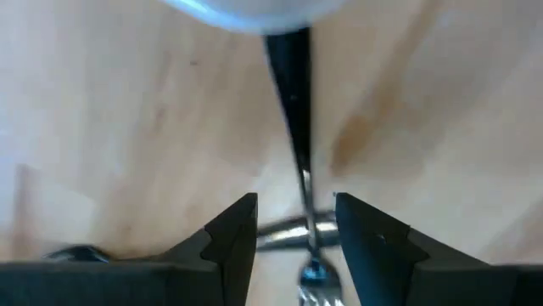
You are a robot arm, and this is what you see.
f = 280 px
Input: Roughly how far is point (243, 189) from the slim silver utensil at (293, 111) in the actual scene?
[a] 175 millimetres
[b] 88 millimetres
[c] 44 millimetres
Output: c
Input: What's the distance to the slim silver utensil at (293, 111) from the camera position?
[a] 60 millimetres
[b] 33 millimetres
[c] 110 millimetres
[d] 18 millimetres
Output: c
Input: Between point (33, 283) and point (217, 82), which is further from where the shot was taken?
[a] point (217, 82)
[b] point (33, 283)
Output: a
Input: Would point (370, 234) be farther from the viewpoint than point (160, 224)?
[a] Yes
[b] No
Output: b
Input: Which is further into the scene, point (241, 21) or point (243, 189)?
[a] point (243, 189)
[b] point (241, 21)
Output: a
